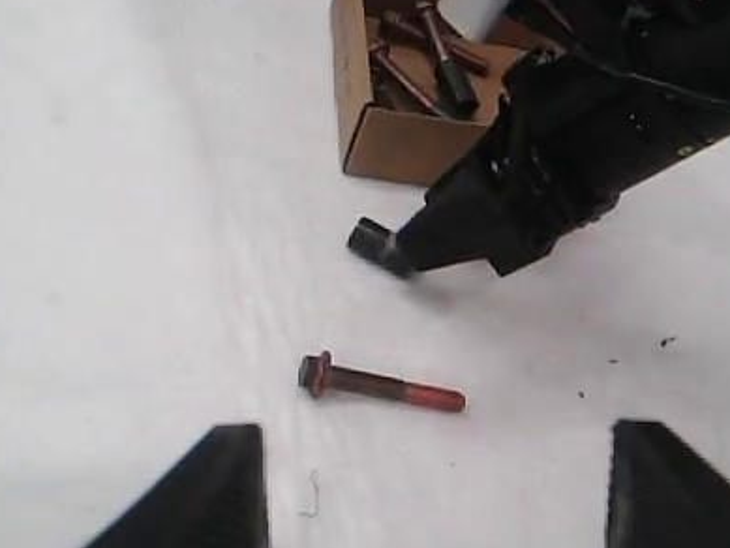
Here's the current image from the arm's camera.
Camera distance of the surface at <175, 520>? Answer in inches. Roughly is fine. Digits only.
4
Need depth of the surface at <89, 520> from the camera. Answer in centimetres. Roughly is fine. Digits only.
34
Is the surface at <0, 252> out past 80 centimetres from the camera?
No
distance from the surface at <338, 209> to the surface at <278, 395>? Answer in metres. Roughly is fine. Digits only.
0.12
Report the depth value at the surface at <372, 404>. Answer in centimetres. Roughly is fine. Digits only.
40
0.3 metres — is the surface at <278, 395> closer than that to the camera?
No
